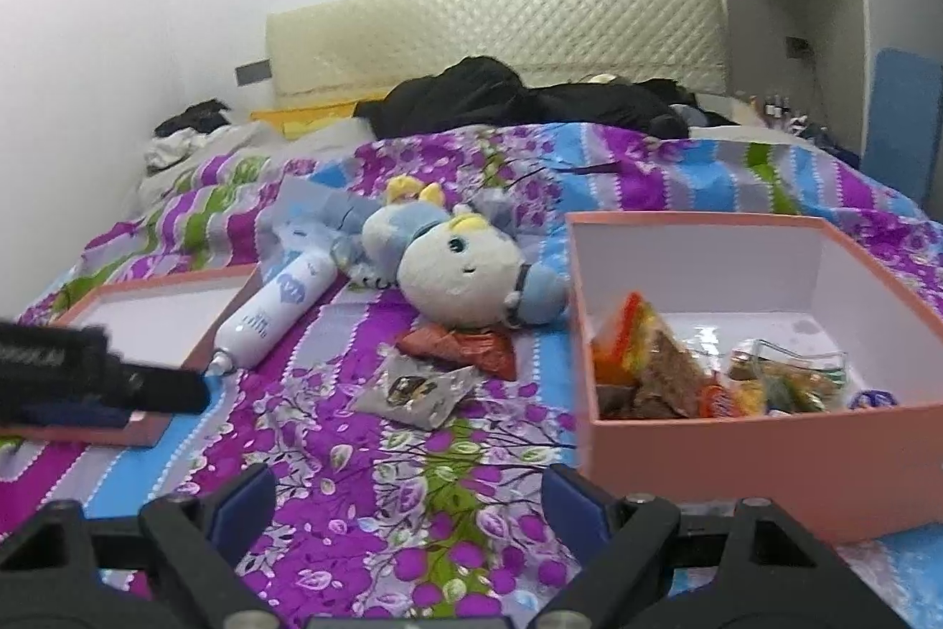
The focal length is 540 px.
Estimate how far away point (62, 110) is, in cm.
137.2
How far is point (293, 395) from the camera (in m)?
0.48
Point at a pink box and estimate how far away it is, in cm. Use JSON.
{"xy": [789, 281], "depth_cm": 48.6}
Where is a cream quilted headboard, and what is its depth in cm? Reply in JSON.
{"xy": [557, 31], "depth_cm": 168.1}
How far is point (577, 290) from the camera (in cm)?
37.0
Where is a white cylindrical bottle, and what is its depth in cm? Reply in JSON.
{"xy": [247, 336], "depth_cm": 54.5}
